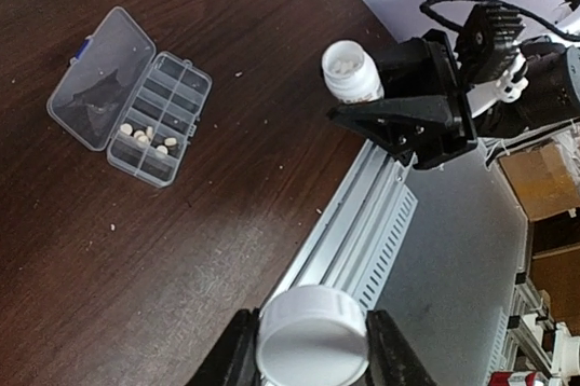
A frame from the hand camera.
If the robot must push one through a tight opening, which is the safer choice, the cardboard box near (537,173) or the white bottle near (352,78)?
The white bottle

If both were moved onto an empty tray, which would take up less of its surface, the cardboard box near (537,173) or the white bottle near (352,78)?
The white bottle

